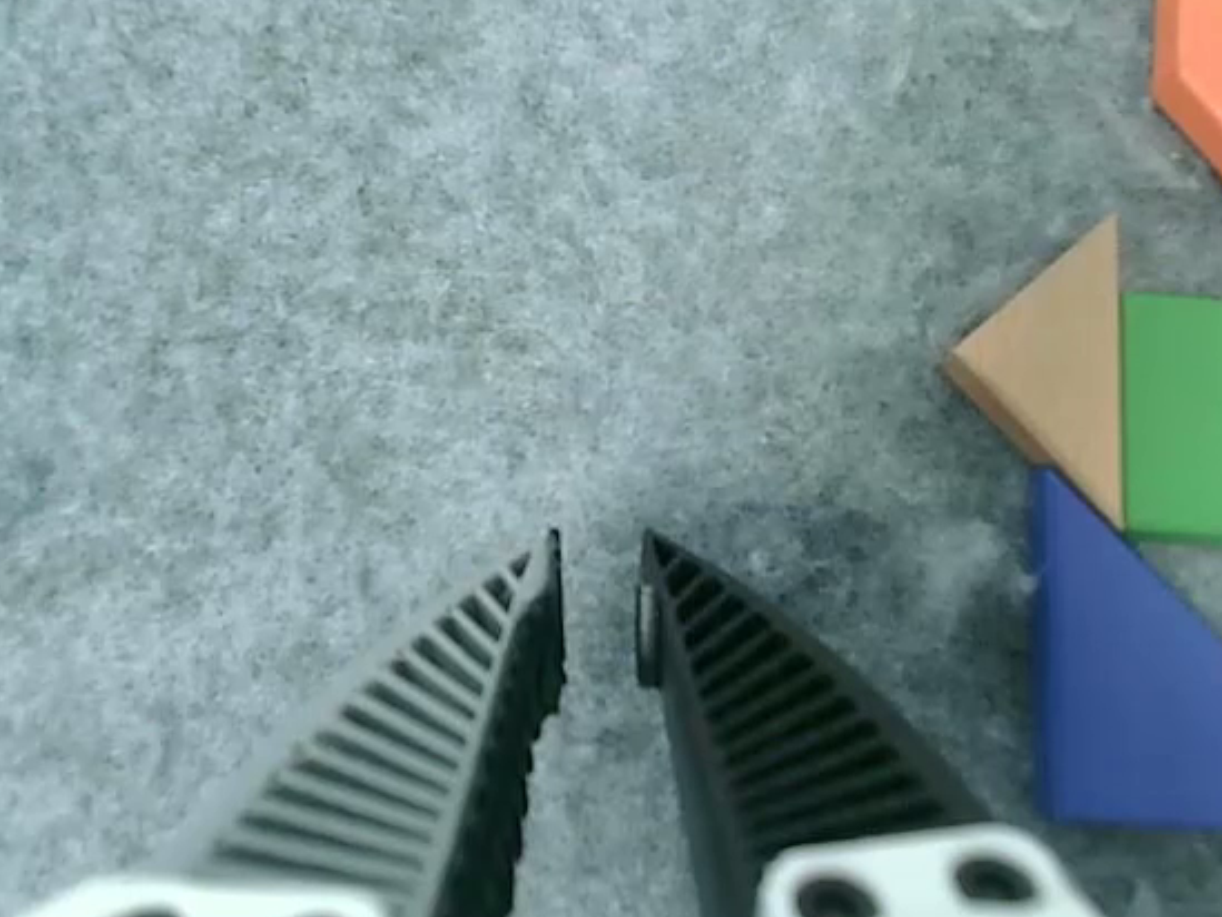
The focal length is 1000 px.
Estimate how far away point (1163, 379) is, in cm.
14.5
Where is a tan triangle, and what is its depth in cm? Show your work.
Pixel: (1040, 368)
Endpoints: (949, 373), (1118, 371)
Size in the image = √((1118 − 949)² + (373 − 371)²) = 169 px
Actual size ≈ 2.4 cm
Distance = focal length × actual size / size in the image = 1000 × 2.4 / 169 = 14.2 cm
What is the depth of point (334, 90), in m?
0.17
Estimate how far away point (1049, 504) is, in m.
0.14
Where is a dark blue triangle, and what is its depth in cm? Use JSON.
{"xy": [1163, 733], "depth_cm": 13.5}
